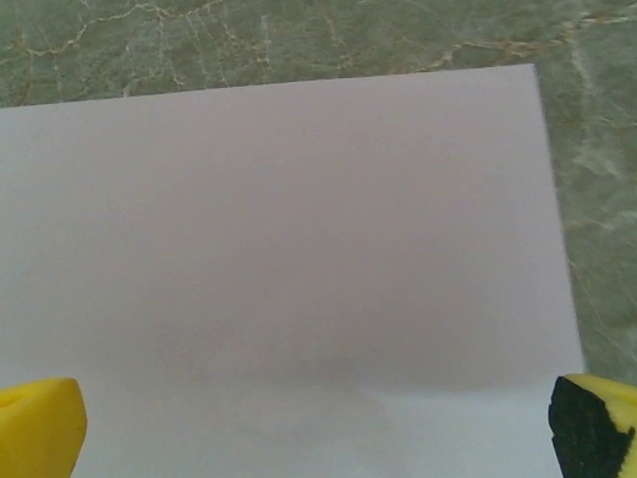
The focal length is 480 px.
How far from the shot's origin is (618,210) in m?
0.146

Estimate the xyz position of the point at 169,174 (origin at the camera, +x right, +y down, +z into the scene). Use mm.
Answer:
(-46, -20, 145)

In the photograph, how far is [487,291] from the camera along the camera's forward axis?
0.472 feet

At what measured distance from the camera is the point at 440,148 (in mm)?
146

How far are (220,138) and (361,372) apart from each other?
0.082 m

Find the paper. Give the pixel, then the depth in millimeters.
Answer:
(250,247), 144 millimeters

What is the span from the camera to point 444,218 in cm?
14.5

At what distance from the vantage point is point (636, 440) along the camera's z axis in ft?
0.230

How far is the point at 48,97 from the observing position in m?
0.146

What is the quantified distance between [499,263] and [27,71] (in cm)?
15.7

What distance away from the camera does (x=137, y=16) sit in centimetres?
14.8

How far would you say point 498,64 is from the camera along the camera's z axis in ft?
0.486

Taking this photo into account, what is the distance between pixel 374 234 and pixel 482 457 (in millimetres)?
71

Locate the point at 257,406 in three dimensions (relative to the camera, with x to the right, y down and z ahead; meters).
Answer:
(-0.018, 0.049, 0.141)

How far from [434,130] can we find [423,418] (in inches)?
3.37
